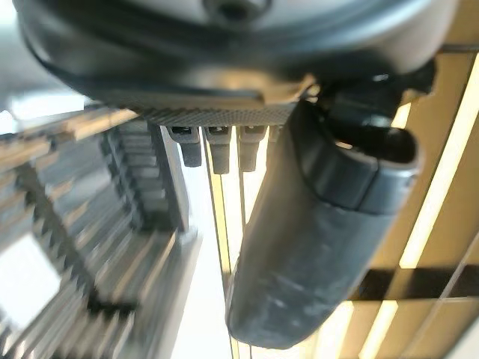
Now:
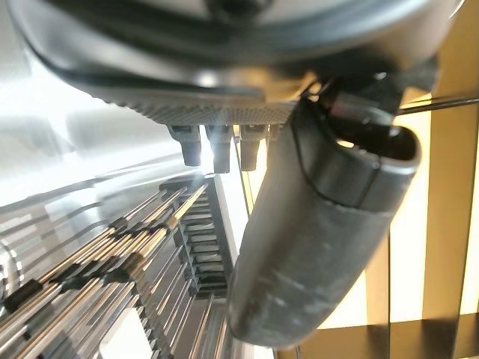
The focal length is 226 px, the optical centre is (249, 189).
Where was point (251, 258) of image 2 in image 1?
on the gripper
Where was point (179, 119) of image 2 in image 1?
on the gripper
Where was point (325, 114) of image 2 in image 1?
on the gripper
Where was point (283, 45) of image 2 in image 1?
on the gripper
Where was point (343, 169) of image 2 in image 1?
on the gripper
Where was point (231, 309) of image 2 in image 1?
on the gripper
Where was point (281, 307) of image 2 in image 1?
on the gripper
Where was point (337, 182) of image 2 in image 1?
on the gripper
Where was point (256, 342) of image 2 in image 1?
on the gripper
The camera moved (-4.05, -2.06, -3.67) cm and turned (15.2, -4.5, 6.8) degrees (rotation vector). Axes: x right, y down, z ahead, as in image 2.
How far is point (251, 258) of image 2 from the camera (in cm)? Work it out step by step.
Match in image 1: it moves with the camera, so can't triangulate
Estimated depth ~ 6.3 cm
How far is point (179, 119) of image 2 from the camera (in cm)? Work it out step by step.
Match in image 1: it moves with the camera, so can't triangulate
Estimated depth ~ 8.1 cm
